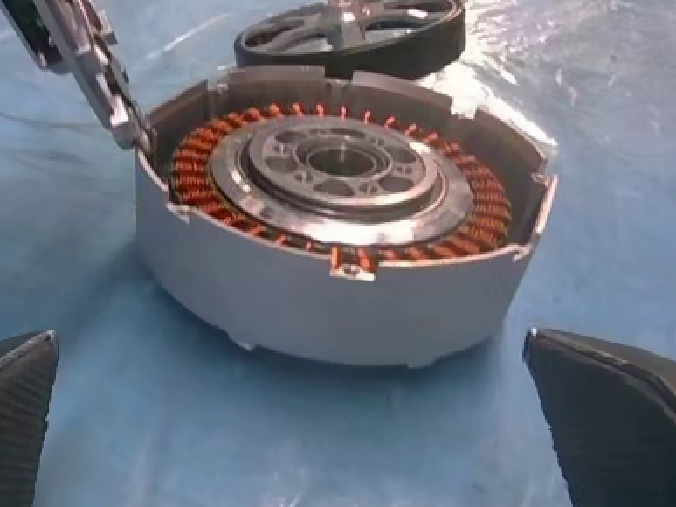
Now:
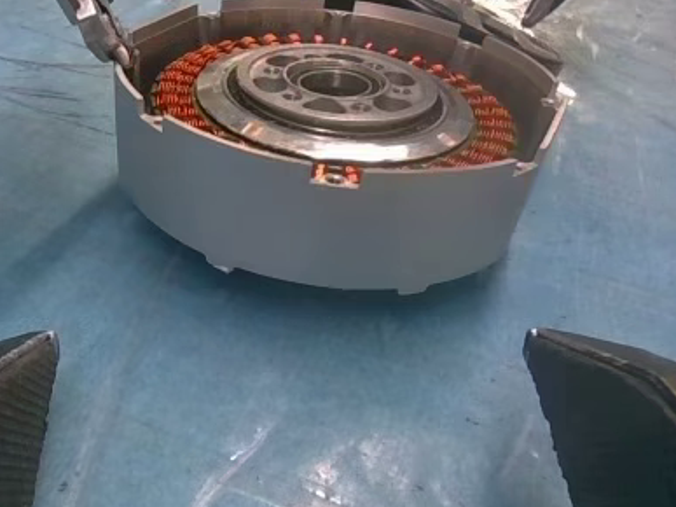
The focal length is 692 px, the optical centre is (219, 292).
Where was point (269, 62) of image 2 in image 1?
[278, 139]
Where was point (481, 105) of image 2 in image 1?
[476, 178]
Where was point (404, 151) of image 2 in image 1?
[410, 232]
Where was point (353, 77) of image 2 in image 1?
[358, 155]
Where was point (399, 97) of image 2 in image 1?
[402, 176]
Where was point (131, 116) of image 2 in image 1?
[158, 205]
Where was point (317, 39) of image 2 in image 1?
[318, 110]
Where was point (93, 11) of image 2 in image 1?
[124, 116]
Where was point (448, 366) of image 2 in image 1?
[454, 432]
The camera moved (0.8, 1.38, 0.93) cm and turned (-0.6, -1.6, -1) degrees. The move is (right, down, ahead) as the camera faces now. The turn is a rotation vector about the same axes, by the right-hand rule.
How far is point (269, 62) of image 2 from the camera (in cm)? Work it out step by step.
Match in image 1: (278, 139)
Lens distortion: small
With the camera's turn undone = (278, 139) rotated by (0.6, 1.6, 1) degrees = (300, 132)
Shift in y = 132 − 62 = 70 px
Pixels from centre = 132 − 292 = -160 px
Depth = (focal length × move down − pixels from centre × move ahead) / shift = (692 × 1.38 − (-160) × 0.93) / 70 = (954.96 − (-148.8)) / 70 = 1103.76 / 70 = 15.8 cm
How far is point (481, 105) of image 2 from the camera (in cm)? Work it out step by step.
Match in image 1: (476, 178)
Lens distortion: small
With the camera's turn undone = (476, 178) rotated by (0.6, 1.6, 1) degrees = (501, 174)
Shift in y = 174 − 105 = 69 px
Pixels from centre = 174 − 292 = -118 px
Depth = (focal length × move down − pixels from centre × move ahead) / shift = (692 × 1.38 − (-118) × 0.93) / 69 = (954.96 − (-109.74)) / 69 = 1064.7 / 69 = 15.4 cm
